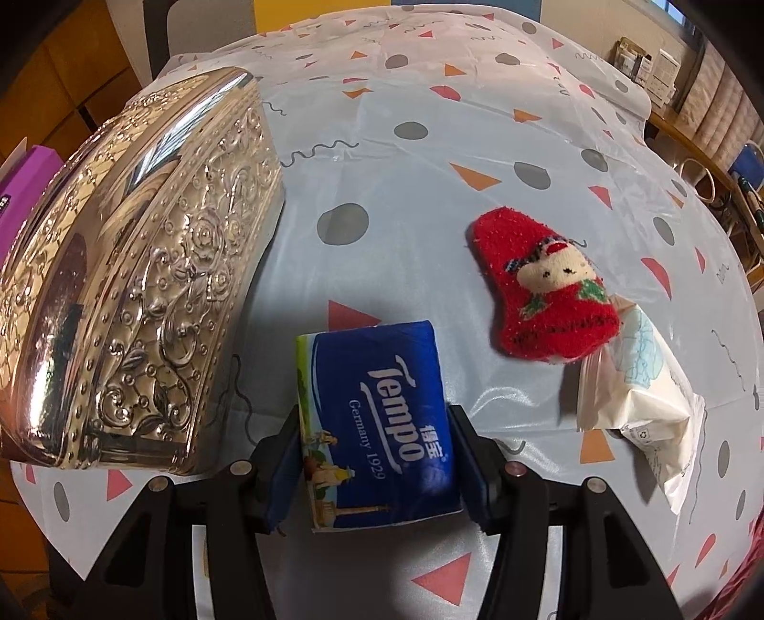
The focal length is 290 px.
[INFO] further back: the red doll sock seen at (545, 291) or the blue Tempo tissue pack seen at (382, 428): the red doll sock
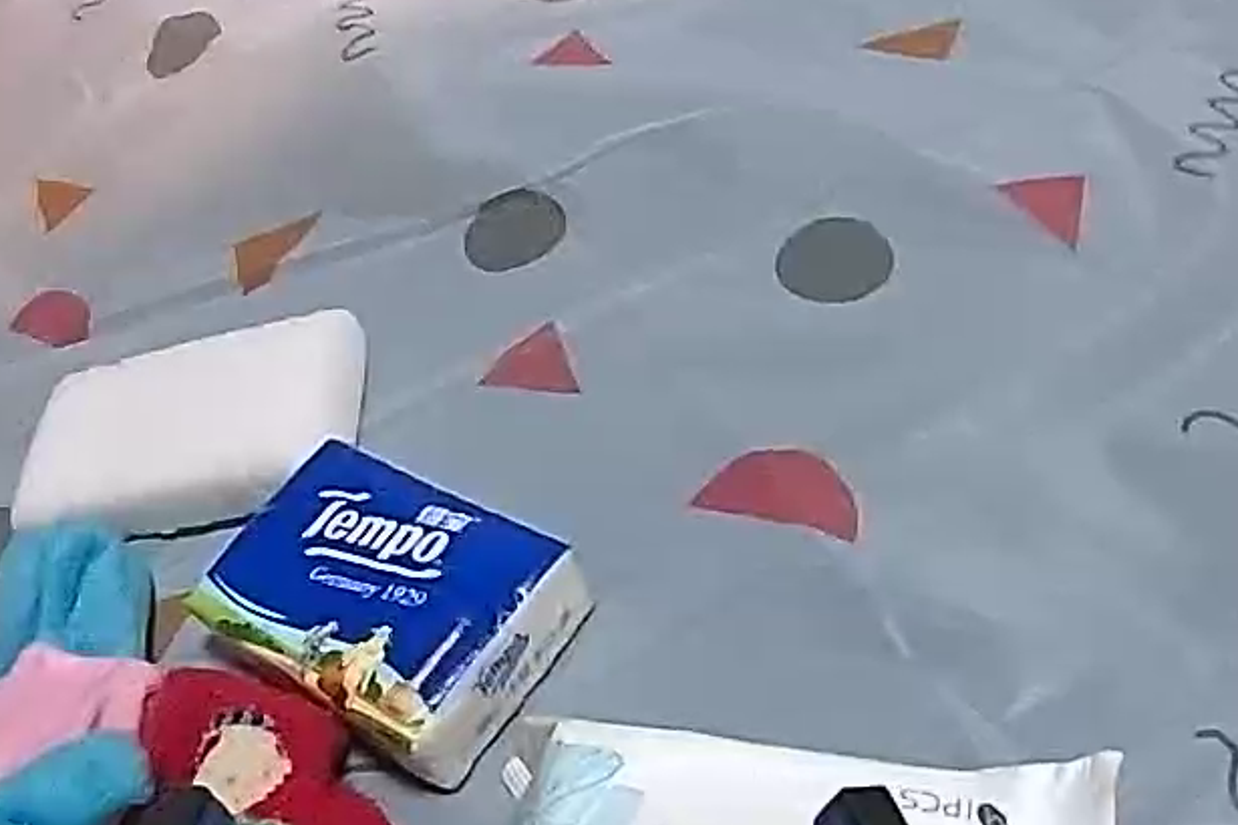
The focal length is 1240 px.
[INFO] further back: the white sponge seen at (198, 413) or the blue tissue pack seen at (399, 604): the white sponge
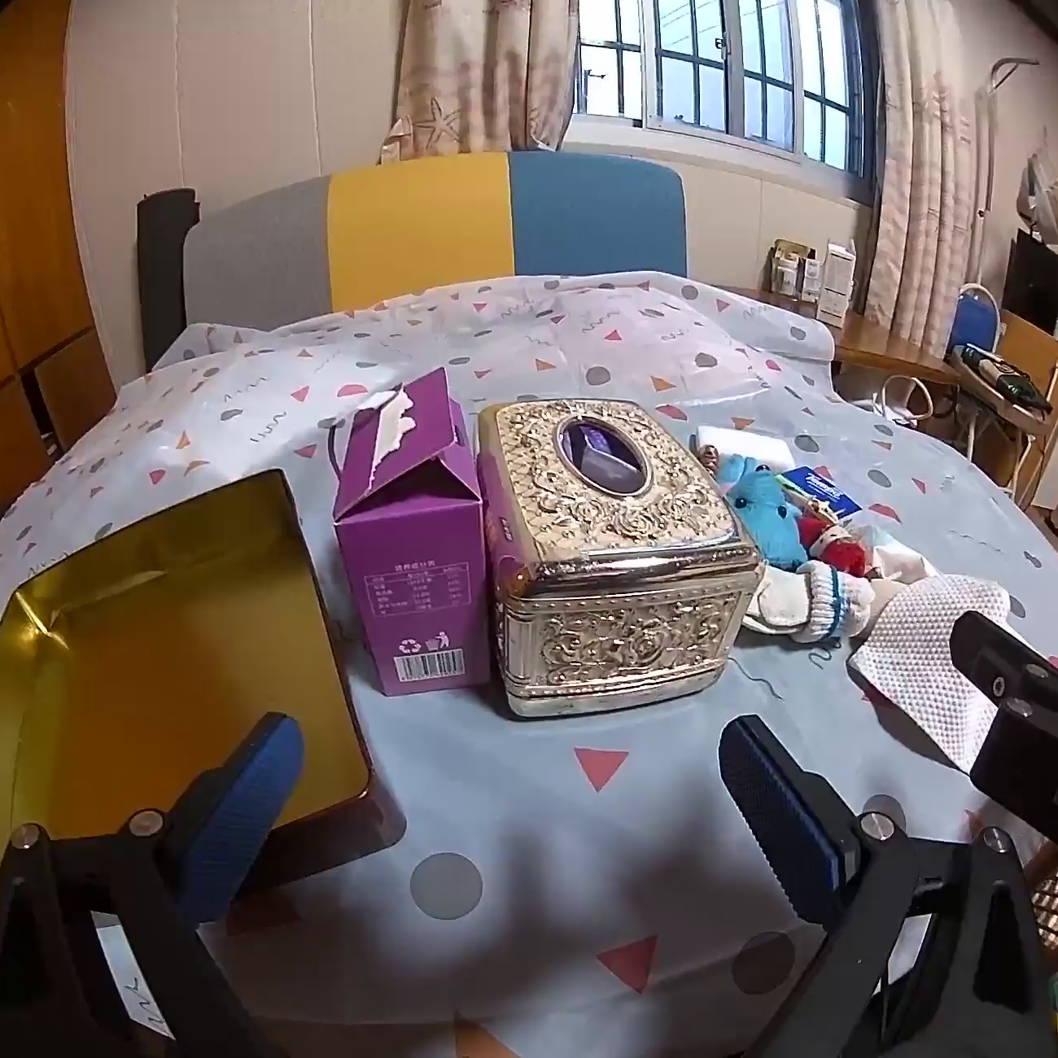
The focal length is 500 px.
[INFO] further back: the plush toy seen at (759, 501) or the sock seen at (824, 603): the plush toy
